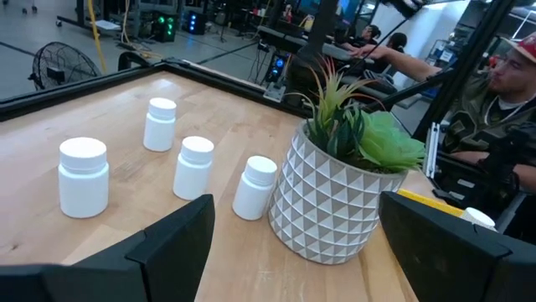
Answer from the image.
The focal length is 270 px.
Prompt: Quick one: tapping the bottle @ (82,167) to move it farther from the potted plant. right or left side, as seen in the image? Format: JSON
Response: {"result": "right"}

Prompt: Would a block dropped immediately to the image-left of the bottle @ (82,167) crowd the space between the bottle @ (82,167) and the potted plant? Format: JSON
Response: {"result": "no"}

